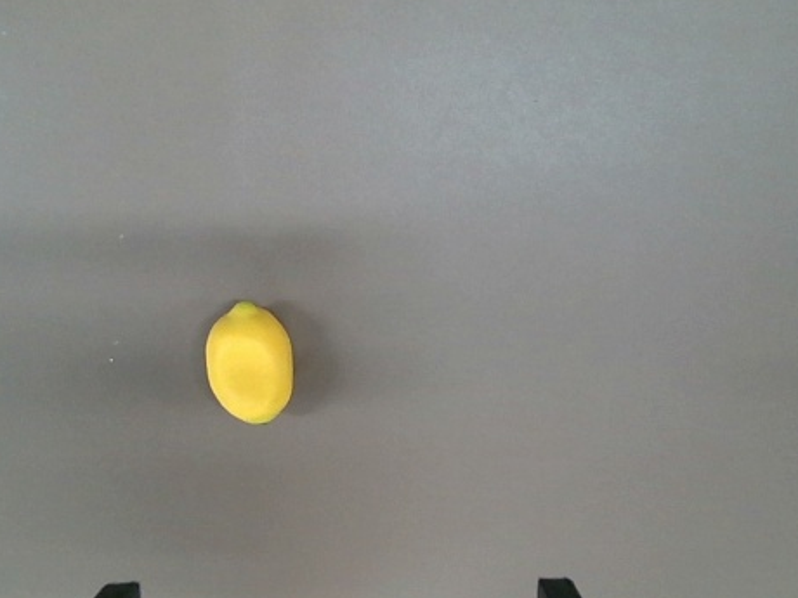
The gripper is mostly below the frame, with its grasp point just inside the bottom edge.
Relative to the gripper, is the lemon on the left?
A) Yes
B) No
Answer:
A)
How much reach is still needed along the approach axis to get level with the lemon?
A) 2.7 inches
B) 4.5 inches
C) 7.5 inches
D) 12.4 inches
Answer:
D)
